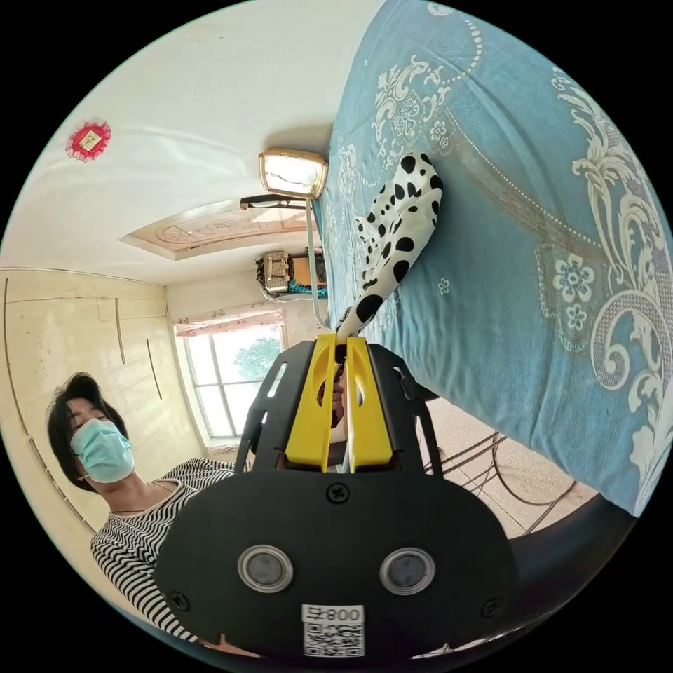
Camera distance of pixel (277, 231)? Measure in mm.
Pixel (277, 231) sits about 2595 millimeters away.

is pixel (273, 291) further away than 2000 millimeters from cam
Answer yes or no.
yes

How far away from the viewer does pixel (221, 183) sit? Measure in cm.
It's 109.1 centimeters away.

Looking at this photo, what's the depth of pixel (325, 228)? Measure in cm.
Roughly 134.7 centimeters from the viewpoint.

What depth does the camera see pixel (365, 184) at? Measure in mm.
It's 571 millimeters away.

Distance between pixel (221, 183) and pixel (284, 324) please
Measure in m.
About 3.356 meters.

